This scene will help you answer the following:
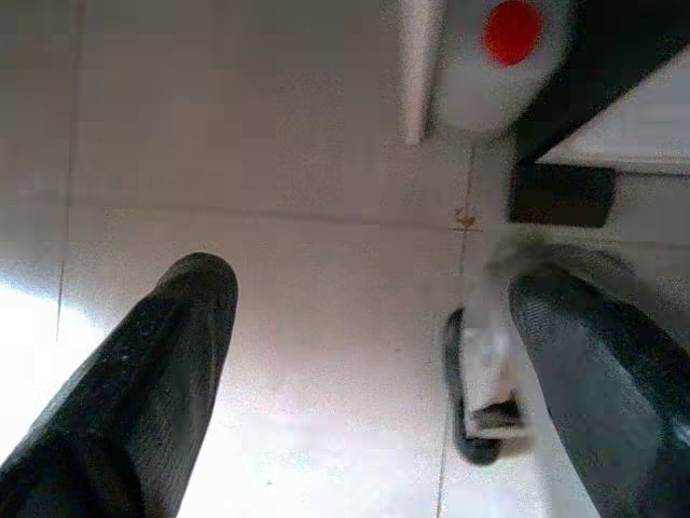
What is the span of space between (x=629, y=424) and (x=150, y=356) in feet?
0.23

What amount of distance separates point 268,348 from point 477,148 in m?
0.37

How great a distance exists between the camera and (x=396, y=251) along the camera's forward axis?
21.78 inches

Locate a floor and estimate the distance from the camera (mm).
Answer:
[270,216], 567 mm

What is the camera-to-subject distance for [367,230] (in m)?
0.56

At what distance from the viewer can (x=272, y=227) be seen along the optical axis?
56.7cm

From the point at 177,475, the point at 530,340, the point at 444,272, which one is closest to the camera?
the point at 177,475

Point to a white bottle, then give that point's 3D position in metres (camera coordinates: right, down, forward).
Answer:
(496, 59), at (0.108, -0.143, 0.320)

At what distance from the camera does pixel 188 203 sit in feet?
1.89

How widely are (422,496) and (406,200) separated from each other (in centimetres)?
38.8

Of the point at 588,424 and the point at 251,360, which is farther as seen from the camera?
the point at 251,360

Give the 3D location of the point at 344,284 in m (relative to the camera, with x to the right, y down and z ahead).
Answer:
(-0.007, 0.039, 0.562)

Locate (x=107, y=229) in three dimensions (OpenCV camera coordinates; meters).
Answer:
(-0.333, -0.034, 0.591)

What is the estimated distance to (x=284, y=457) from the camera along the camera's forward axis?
0.58 metres

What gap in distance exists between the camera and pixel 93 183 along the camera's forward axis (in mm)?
592

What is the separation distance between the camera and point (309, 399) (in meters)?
0.57

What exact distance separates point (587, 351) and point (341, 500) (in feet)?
1.95

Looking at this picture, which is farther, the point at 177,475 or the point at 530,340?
the point at 530,340

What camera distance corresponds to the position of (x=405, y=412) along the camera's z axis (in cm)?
56.3
